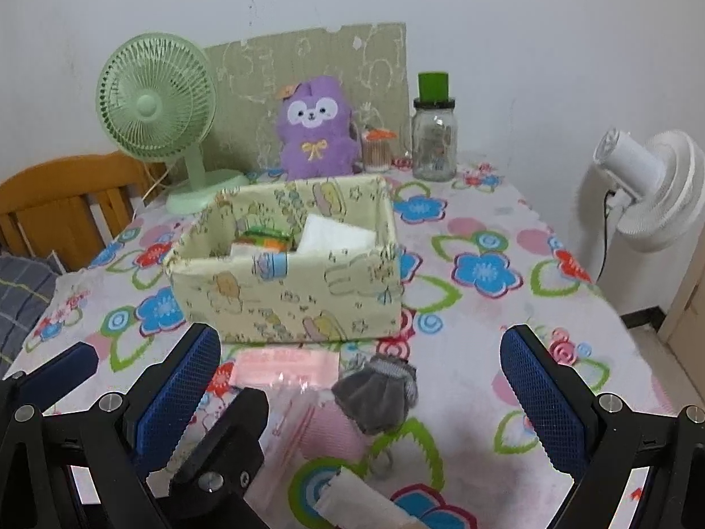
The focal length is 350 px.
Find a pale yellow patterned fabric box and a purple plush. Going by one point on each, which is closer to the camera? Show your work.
Pale yellow patterned fabric box: pixel (271, 297), depth: about 27.0 cm
Purple plush: pixel (312, 125), depth: about 58.5 cm
Compare the depths: 27.0 < 58.5
Answer: pale yellow patterned fabric box
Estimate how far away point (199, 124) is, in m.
0.497
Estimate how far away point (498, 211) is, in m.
0.491
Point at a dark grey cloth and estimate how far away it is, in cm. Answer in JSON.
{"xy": [376, 397], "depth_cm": 21.9}
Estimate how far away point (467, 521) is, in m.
0.153
